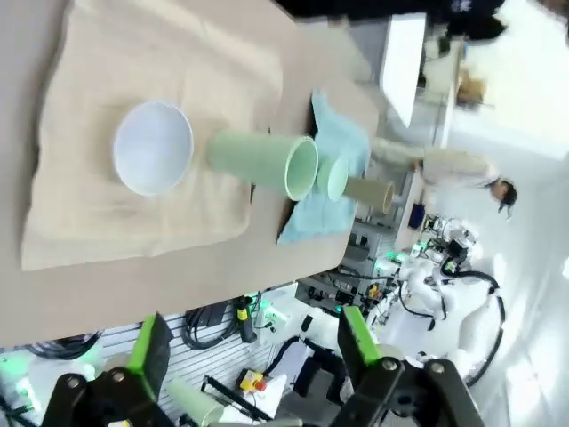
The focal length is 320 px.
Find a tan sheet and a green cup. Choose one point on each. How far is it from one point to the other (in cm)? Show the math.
Tan sheet: at (129, 52), depth ≈ 33.6 cm
Green cup: at (279, 162), depth ≈ 41.0 cm
Difference across the image ≈ 23.0 cm
Depth difference = 41.0 - 33.6 = 7.4 cm
Total distance = sqrt(difference across the image^2 + depth difference^2) = sqrt(23.0^2 + 7.4^2) = 24.2 cm
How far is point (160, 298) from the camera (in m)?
0.512
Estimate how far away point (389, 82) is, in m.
1.144
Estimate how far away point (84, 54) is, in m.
0.288
